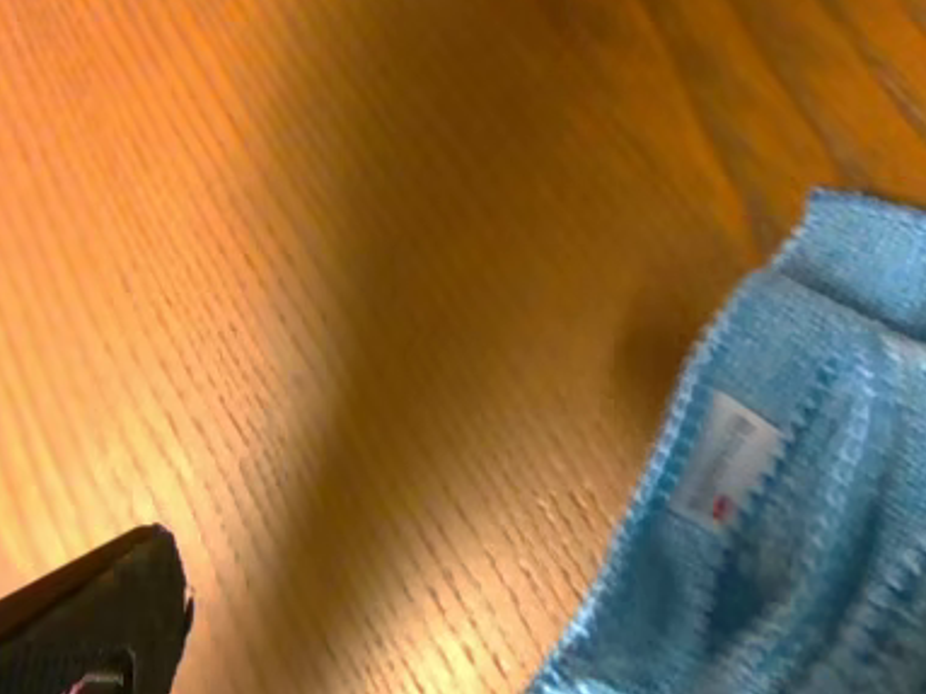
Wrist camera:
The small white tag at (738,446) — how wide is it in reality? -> 1.2 cm
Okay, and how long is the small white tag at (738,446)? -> 2.2 cm
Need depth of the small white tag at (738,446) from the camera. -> 14.2 cm
